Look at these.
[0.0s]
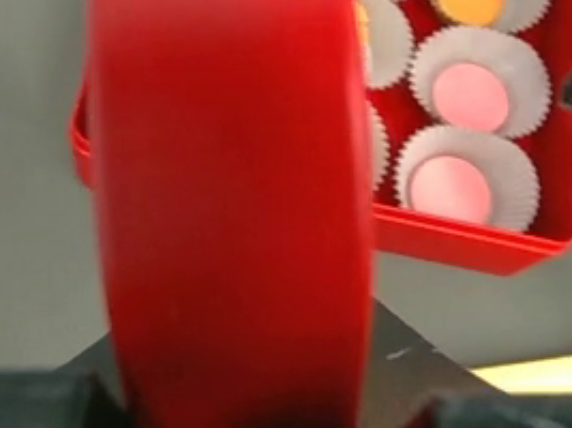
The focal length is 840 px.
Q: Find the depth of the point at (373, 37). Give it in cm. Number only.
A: 46
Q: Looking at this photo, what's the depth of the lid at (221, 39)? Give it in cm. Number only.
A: 5
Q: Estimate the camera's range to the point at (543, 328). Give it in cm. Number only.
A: 45
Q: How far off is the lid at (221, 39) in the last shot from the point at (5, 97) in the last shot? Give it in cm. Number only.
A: 41
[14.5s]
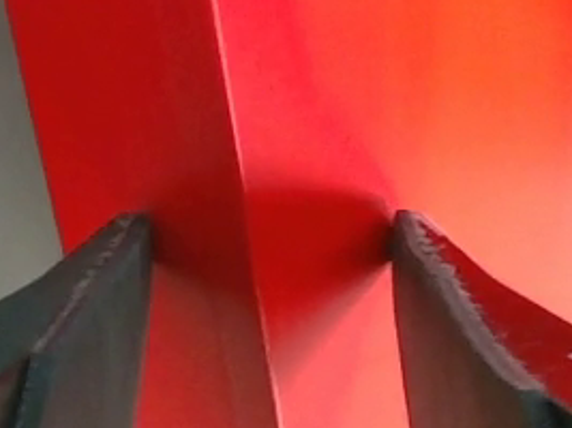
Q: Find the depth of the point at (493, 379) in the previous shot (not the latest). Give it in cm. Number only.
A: 43
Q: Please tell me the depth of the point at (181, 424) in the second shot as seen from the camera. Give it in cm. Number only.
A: 16
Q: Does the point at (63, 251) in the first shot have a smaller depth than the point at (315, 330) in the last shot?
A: no
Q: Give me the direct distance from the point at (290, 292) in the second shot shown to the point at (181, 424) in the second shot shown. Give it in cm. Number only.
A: 4
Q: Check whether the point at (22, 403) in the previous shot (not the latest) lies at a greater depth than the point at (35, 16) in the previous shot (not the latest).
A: no
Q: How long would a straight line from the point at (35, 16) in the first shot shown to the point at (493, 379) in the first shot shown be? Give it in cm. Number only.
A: 31
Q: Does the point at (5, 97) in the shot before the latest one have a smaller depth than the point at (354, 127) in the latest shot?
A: no
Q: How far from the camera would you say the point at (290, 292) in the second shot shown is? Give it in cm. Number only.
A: 13
